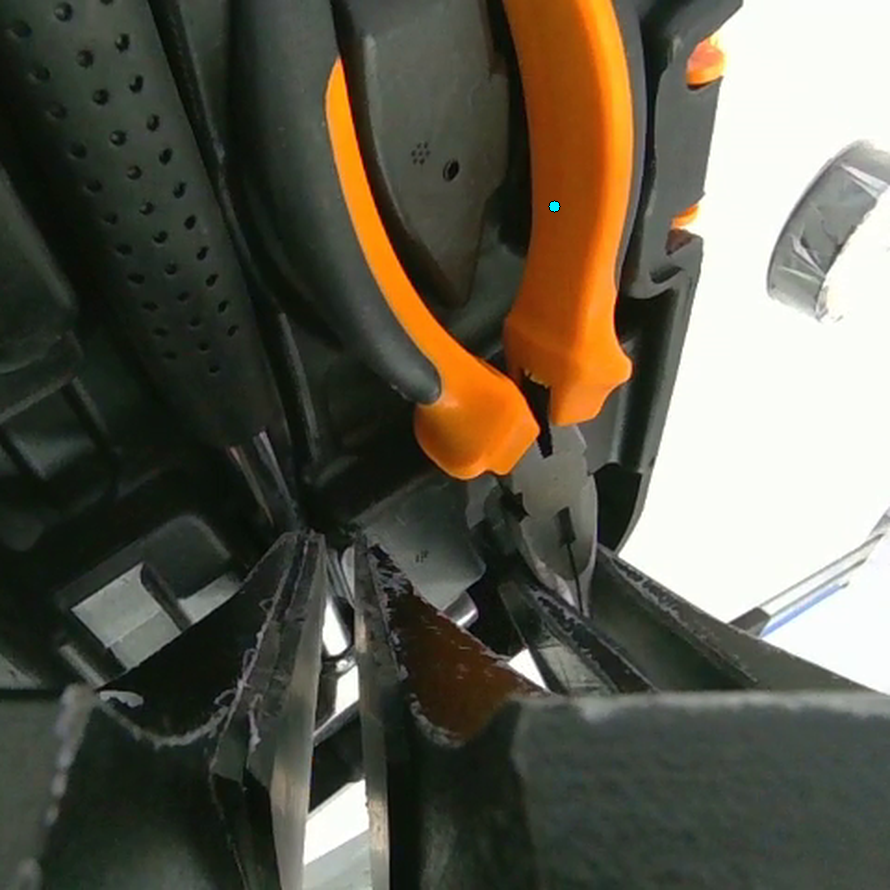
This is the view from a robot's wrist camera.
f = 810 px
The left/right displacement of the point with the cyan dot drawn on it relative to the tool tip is 0.04 meters to the right.
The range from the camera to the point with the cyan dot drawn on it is 0.12 meters.
